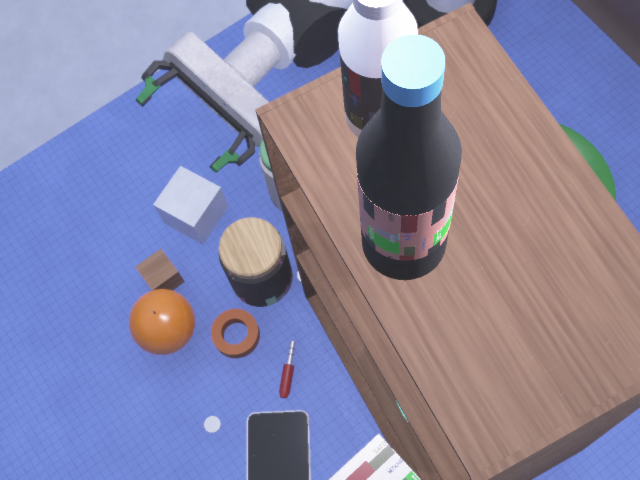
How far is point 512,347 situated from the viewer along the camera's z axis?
61.0 cm

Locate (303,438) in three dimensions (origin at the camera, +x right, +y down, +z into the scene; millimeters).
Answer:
(-19, 229, 1046)

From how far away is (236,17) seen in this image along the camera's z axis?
1999mm

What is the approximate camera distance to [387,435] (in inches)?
41.07

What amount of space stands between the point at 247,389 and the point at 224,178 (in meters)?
0.28

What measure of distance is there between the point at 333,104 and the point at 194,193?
18.04 inches

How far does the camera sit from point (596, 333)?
23.98 inches

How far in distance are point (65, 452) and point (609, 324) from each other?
700 mm

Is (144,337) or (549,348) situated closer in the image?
(549,348)

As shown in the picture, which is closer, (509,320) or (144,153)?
(509,320)

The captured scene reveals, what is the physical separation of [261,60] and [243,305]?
0.993 ft

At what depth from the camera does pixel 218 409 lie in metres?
1.07

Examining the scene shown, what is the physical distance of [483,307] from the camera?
62.1 cm

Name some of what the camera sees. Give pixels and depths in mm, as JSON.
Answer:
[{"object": "cube", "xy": [191, 205], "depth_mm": 1107}]

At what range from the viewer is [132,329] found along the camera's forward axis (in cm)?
105.6

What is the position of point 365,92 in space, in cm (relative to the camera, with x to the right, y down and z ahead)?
(3.0, -9.9, 60.8)

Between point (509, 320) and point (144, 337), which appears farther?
point (144, 337)

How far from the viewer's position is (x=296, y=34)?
1123 mm
